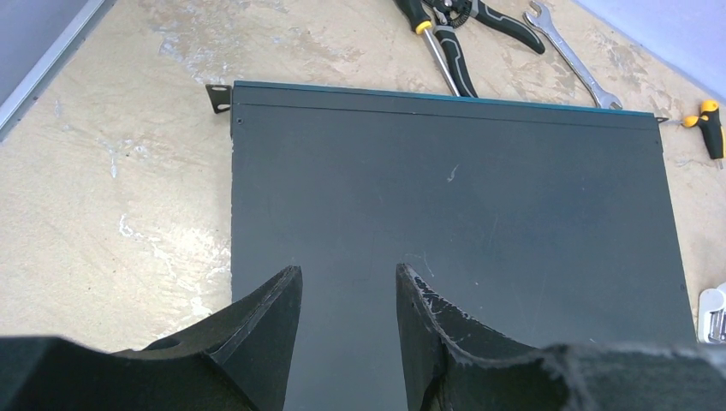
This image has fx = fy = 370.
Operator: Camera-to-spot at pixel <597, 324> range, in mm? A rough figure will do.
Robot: 338 mm.
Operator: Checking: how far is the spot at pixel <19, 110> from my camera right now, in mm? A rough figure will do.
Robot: 290 mm.
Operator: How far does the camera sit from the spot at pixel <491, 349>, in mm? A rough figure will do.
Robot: 39 mm.
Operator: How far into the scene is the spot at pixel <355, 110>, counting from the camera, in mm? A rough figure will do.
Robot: 314 mm.
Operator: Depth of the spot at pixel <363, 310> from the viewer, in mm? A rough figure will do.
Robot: 287 mm.
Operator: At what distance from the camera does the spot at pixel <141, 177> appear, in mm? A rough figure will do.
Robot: 302 mm.
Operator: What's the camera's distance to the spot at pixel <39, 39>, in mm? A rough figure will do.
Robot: 306 mm.
